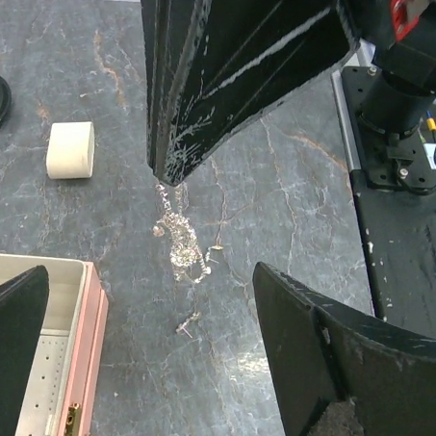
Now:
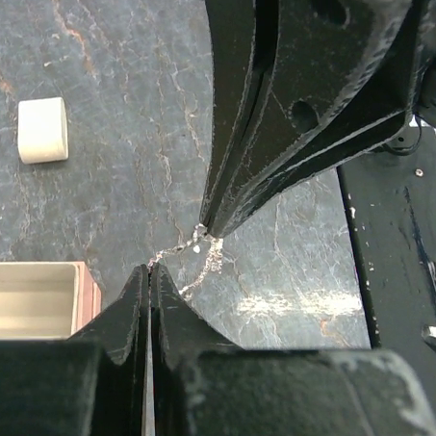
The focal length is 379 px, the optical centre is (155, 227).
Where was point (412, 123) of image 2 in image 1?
[432, 165]
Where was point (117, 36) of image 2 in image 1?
hidden
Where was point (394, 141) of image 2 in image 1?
[413, 181]
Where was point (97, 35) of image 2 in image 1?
[131, 73]
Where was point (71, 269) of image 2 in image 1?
[79, 267]
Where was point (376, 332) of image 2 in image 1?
hidden
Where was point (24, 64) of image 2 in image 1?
[62, 94]
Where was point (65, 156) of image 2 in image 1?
[89, 174]
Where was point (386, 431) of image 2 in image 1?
on the gripper
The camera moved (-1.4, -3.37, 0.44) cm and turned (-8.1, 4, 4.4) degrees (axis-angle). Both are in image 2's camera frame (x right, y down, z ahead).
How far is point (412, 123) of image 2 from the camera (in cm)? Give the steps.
Same point in image 1: (432, 165)
Lens distortion: too large to triangulate
Depth ≈ 41.3 cm
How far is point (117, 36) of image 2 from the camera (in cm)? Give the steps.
Same point in image 1: hidden, so can't triangulate
Depth ≈ 47.0 cm
